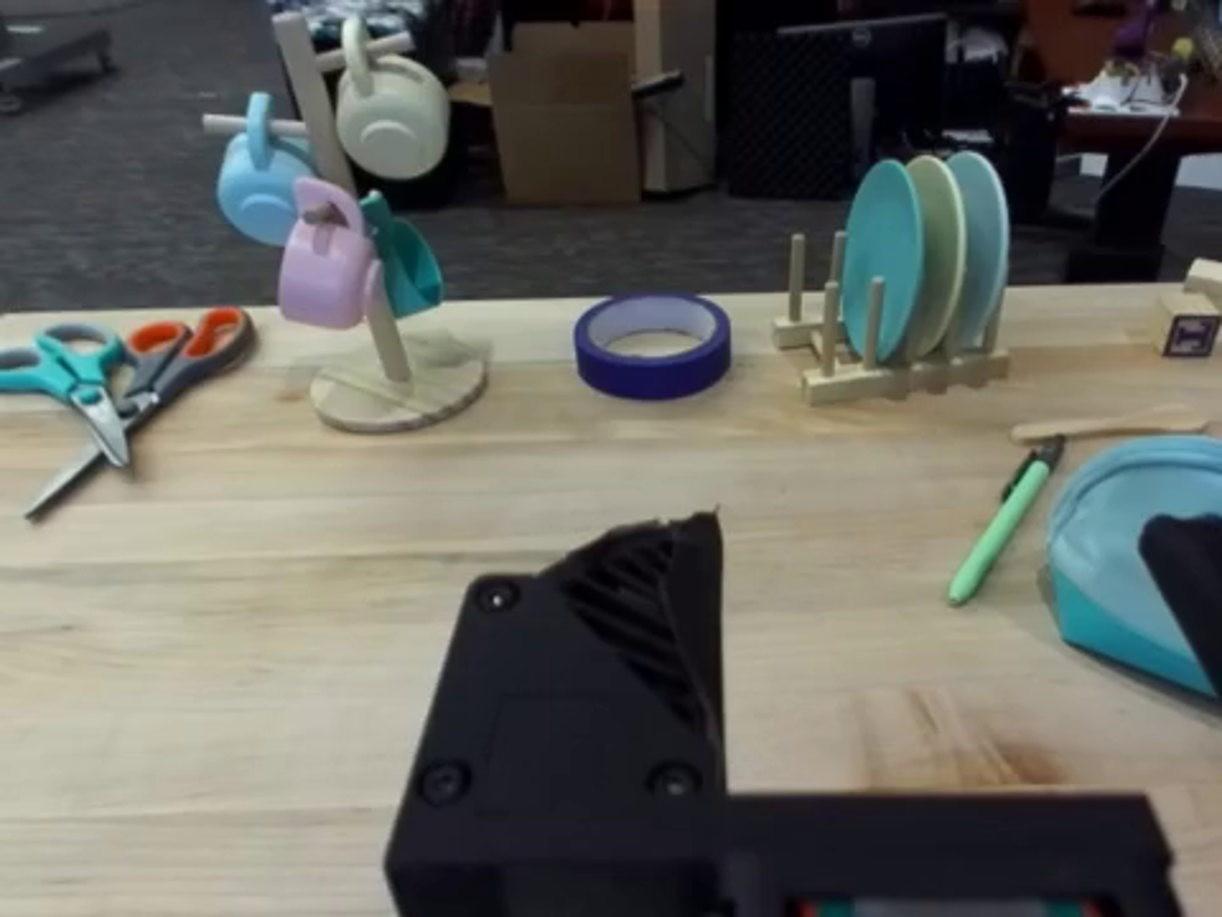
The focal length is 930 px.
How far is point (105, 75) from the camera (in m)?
4.79
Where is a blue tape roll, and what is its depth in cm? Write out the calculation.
Position in the image: (627, 378)
Endpoints: (576, 346), (729, 346)
Size in pixels = 729 − 576 = 153 px
Real size ≈ 9.2 cm
Distance from the camera = focal length × real size / size in pixels = 930 × 9.2 / 153 = 55.9 cm
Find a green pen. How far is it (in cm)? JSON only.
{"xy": [1042, 459], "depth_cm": 48.0}
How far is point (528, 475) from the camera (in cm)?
49.2
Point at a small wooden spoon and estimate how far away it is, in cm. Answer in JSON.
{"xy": [1167, 416], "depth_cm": 51.8}
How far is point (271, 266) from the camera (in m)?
2.88
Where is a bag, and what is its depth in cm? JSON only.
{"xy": [1172, 475], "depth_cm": 33.9}
